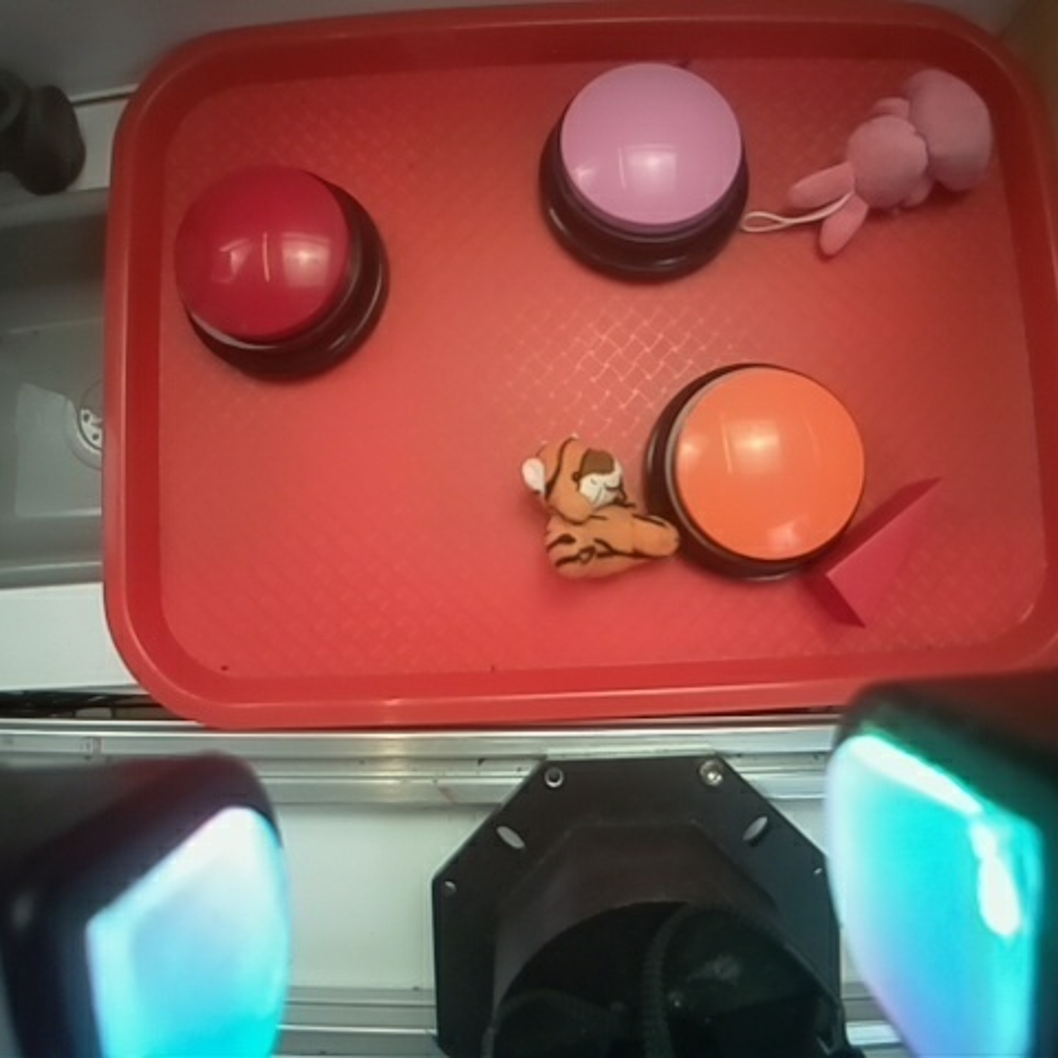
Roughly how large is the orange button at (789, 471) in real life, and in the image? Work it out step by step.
Real span ≈ 7.3 cm
Edges: (674, 433), (858, 494)
Span in pixels = sqrt((858 - 674)^2 + (494 - 433)^2) = 194 px
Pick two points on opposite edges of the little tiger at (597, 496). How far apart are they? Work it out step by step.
Real span ≈ 5.1 cm
Edges: (581, 445), (621, 571)
Span in pixels = sqrt((621 - 581)^2 + (571 - 445)^2) = 132 px
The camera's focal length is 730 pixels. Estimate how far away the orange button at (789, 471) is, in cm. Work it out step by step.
Depth = focal length * real span / span in pixels = 730 * 7.3 / 194 = 27.5 cm
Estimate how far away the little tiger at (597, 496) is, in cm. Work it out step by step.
Depth = focal length * real span / span in pixels = 730 * 5.1 / 132 = 28.2 cm
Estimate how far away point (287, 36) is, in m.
0.306
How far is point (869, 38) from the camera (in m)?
0.313
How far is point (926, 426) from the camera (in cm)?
31.3
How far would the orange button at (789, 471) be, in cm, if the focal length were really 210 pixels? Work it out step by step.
Depth = focal length * real span / span in pixels = 210 * 7.3 / 194 = 7.9 cm
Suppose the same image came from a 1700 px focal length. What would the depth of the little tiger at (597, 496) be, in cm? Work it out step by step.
Depth = focal length * real span / span in pixels = 1700 * 5.1 / 132 = 65.7 cm
